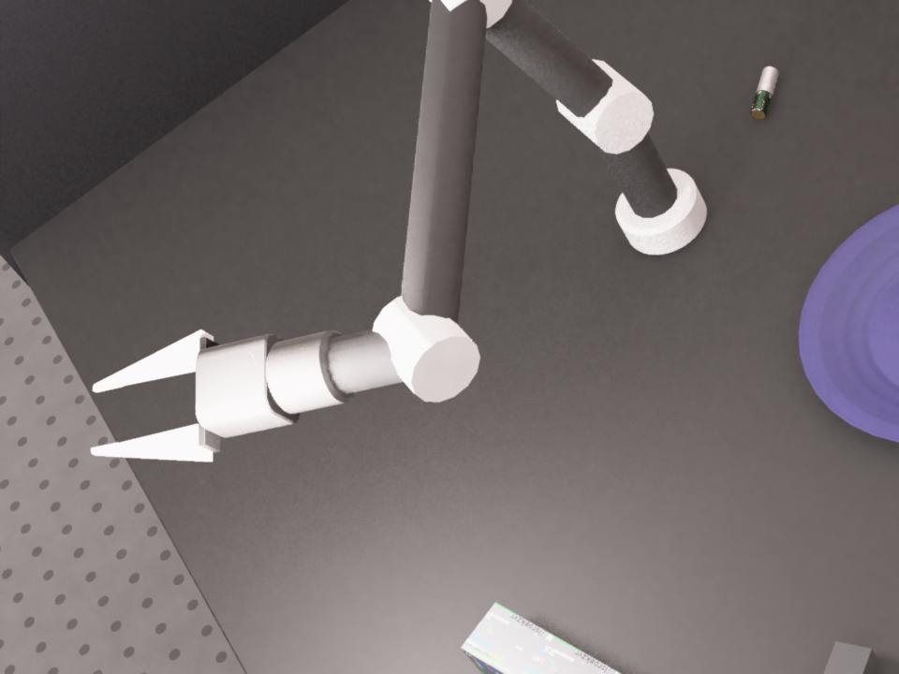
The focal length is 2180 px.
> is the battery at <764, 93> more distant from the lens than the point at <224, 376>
yes
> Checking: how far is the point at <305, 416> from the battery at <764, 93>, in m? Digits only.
0.49
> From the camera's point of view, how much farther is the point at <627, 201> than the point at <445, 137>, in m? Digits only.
0.27
